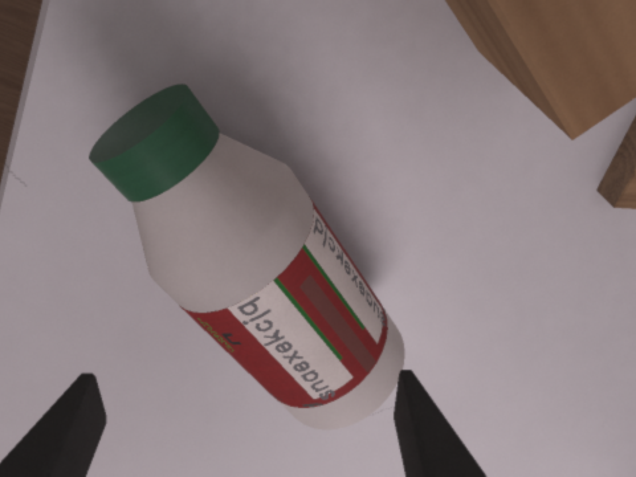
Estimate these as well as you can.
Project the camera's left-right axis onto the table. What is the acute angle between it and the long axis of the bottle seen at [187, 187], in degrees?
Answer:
62
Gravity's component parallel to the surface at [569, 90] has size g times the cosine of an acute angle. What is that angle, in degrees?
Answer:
90
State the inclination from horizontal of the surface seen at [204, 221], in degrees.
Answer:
31
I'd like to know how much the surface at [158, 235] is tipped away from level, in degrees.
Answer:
39
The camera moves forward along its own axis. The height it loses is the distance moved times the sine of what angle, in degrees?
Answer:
52
